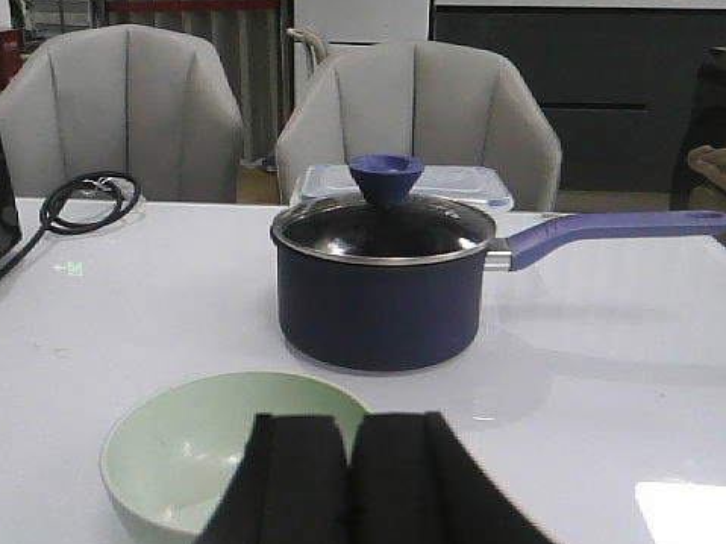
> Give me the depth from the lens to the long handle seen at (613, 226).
roughly 0.569 m
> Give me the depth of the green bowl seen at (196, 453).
roughly 0.438 m
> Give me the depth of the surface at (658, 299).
roughly 0.691 m
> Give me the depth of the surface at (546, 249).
roughly 0.581 m
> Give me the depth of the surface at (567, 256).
roughly 0.787 m
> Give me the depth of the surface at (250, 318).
roughly 0.629 m
